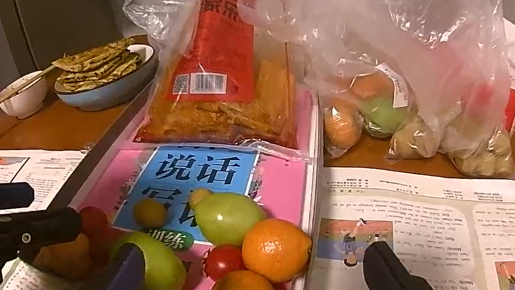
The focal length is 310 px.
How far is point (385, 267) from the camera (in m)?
0.09
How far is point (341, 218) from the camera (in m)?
0.25
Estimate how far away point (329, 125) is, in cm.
29.9
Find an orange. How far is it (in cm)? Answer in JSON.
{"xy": [274, 245], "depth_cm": 18.0}
